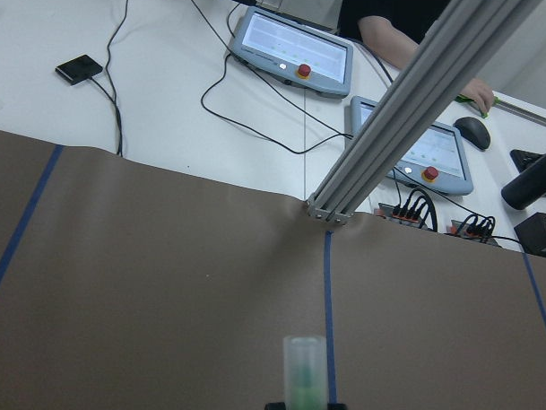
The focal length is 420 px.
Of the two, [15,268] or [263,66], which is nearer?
[15,268]

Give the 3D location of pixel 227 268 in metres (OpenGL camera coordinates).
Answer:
(-0.060, -0.084, -0.552)

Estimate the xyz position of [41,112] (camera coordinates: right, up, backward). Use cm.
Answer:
(-39.9, 16.0, -72.1)

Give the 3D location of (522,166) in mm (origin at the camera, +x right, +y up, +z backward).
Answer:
(656, 102, -1086)

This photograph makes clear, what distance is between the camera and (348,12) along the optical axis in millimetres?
1215

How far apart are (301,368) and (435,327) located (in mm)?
517

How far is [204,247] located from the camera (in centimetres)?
55.9

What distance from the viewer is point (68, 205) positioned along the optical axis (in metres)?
0.529

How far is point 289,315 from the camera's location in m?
0.544

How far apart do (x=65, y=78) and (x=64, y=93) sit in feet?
0.119

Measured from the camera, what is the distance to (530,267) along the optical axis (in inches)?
29.33

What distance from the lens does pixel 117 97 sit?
0.796m

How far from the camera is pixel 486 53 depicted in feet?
1.321

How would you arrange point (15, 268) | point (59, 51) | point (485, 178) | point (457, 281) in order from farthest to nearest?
point (485, 178)
point (59, 51)
point (457, 281)
point (15, 268)

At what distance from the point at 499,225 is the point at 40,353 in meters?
0.924

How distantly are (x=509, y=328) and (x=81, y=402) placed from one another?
61.1 cm

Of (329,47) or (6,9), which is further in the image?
(329,47)

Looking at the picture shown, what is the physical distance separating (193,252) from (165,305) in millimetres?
80

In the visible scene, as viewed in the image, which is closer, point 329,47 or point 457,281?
point 457,281

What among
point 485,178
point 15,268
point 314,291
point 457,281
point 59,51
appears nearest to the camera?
point 15,268

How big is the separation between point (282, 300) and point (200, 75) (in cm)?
56.6

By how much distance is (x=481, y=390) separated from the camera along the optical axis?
574mm

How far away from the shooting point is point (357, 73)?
3.634ft
